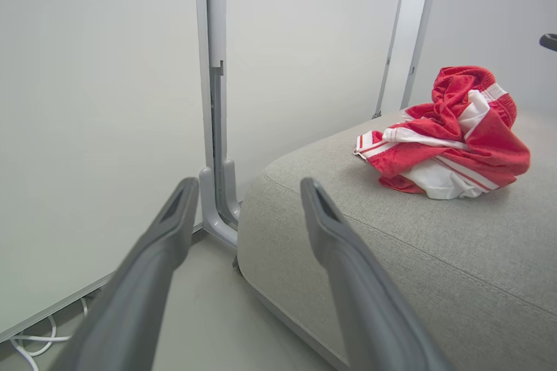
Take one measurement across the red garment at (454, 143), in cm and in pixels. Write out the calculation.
Physical size ≈ 17.6 cm
Edges: (398, 190), (510, 98)
Size in pixels = √((510 - 398)² + (190 - 98)²) = 145 px
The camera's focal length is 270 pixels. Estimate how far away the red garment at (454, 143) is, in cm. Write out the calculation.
Distance from the camera = focal length · physical size / size in pixels = 270 · 17.6 / 145 = 32.8 cm
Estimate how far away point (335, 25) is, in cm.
90.9
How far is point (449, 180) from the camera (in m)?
0.33
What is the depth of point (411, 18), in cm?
112.6
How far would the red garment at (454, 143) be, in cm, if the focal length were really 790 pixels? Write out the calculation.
Distance from the camera = focal length · physical size / size in pixels = 790 · 17.6 / 145 = 95.9 cm
